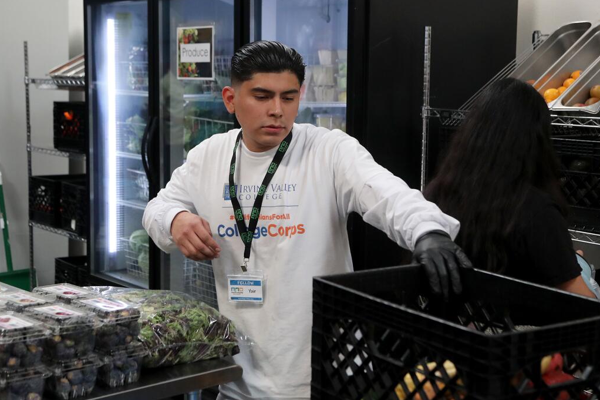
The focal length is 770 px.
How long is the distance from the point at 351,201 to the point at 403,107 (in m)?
1.10

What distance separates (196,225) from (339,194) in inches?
17.3

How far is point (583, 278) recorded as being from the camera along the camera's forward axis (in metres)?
2.38

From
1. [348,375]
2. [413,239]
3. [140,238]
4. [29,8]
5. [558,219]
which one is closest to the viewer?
[348,375]

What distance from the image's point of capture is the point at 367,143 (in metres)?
3.10

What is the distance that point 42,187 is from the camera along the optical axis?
5.43 m

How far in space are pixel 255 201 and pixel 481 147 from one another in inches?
27.0

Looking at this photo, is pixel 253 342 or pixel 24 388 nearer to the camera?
pixel 24 388

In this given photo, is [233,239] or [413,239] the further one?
[233,239]

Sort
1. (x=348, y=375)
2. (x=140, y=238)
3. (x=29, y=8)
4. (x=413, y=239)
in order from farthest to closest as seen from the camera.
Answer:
(x=29, y=8)
(x=140, y=238)
(x=413, y=239)
(x=348, y=375)

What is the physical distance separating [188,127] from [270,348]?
7.44ft

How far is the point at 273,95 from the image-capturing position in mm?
2273

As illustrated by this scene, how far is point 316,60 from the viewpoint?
3.72 meters

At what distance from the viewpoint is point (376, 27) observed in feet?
10.1

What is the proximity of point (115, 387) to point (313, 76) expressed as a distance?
2.21 meters

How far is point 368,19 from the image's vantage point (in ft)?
10.1

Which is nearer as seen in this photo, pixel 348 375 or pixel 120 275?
pixel 348 375

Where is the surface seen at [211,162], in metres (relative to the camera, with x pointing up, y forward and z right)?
(0.12, 2.45, -0.28)

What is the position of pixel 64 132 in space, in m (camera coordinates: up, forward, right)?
(0.45, 5.14, -1.57)

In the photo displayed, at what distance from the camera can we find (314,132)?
2.39m

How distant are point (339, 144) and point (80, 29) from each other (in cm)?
457

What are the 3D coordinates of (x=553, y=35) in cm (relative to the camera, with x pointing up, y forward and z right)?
(68, 321, 104)

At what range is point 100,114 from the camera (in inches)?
188
